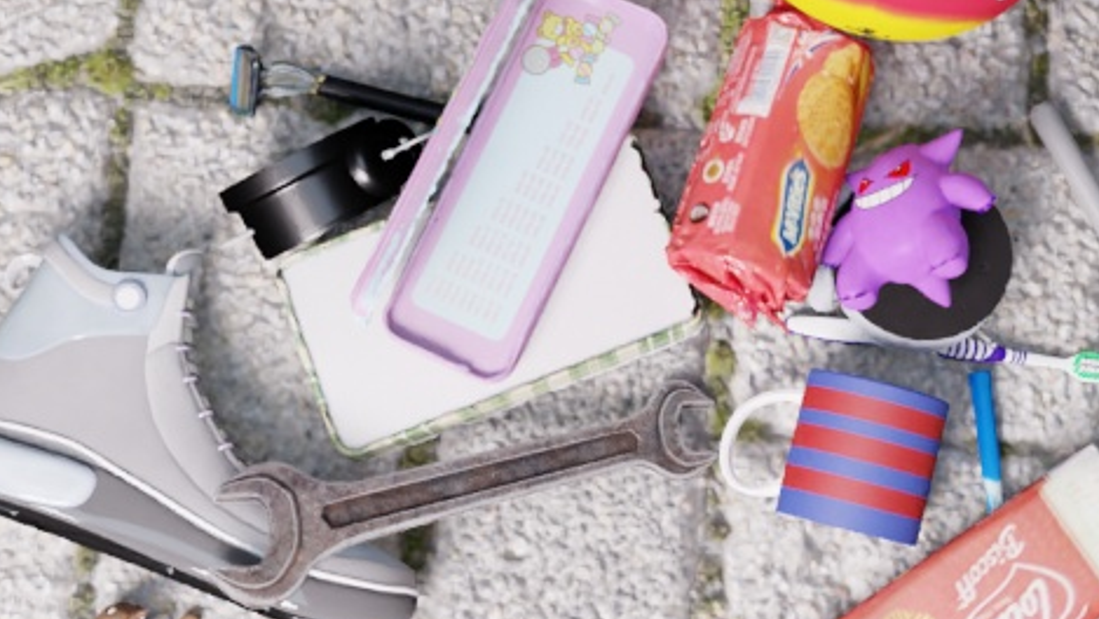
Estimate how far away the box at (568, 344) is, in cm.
112.7
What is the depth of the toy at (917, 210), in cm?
109.4
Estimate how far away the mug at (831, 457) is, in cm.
111.4
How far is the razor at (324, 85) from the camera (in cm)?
115.3
